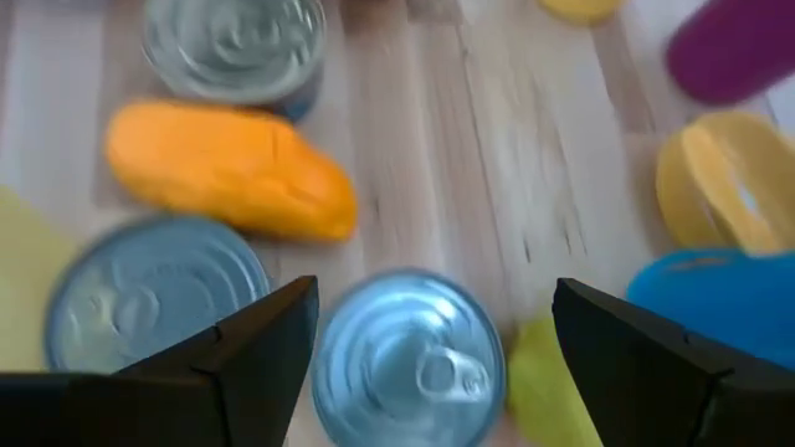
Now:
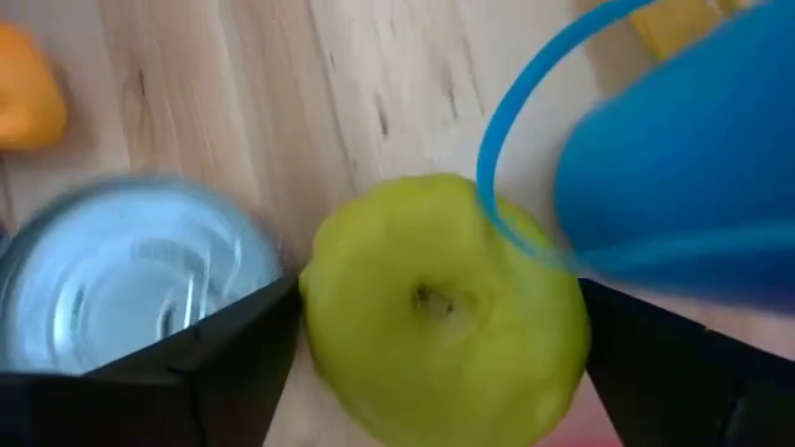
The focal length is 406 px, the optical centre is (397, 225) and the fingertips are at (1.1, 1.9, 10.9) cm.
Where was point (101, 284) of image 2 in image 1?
[382, 337]
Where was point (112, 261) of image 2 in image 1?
[390, 323]
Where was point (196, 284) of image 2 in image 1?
[445, 343]
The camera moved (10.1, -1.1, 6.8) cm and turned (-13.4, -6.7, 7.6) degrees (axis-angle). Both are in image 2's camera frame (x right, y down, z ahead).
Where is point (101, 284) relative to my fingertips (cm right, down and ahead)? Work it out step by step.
In image 1: (382, 337)
Lens distortion: small
Corrected for the turn = (382, 337) rotated by (13.4, 6.7, -7.6) degrees = (438, 238)
Parallax in x = 438 - 101 = 337 px
Pixels from centre = 438 - 397 = 41 px
Depth = (focal length · move right - pixels from centre · move ahead) / parallax = (406 · 10.1 - 41 · 6.8) / 337 = (4100.6 - 278.8) / 337 = 3821.8 / 337 = 11.3 cm
Right of the camera = (x - centre x) · depth / focal length = (101 - 397) · 11.3 / 406 = -8.2 cm
Down from the camera = (y - centre y) · depth / focal length = (284 - 225) · 11.3 / 406 = 1.6 cm
Offset = (right, down, depth) - fingertips = (-8.2, 1.6, 11.3) - (1.1, 1.9, 10.9) = (-9.3, -0.3, 0.4) cm
Between the fingers? no
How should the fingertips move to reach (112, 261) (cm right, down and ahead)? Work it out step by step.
In image 1: (390, 323)
Lens distortion: small
Corrected for the turn = (390, 323) rotated by (13.4, 6.7, -7.6) degrees = (444, 224)
Parallax in x = 444 - 112 = 332 px
Pixels from centre = 444 - 397 = 47 px
Depth = (focal length · move right - pixels from centre · move ahead) / parallax = (406 · 10.1 - 47 · 6.8) / 332 = (4100.6 - 319.6) / 332 = 3781 / 332 = 11.4 cm
Right of the camera = (x - centre x) · depth / focal length = (112 - 397) · 11.4 / 406 = -8.0 cm
Down from the camera = (y - centre y) · depth / focal length = (261 - 225) · 11.4 / 406 = 1.0 cm
Offset = (right, down, depth) - fingertips = (-8.0, 1.0, 11.4) - (1.1, 1.9, 10.9) = (-9.1, -0.9, 0.5) cm
Between the fingers? no
